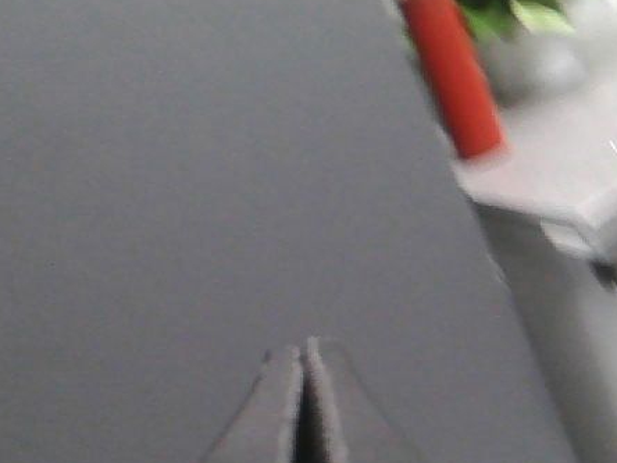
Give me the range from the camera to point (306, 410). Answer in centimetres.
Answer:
Around 9.6 centimetres.
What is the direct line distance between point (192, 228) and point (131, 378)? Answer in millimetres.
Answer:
Around 95 millimetres.
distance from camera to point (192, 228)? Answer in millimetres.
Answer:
Around 420 millimetres.
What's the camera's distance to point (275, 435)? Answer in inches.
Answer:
Around 3.3 inches.
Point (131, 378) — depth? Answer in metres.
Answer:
Around 0.404 metres.
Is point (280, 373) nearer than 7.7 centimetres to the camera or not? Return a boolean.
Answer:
False
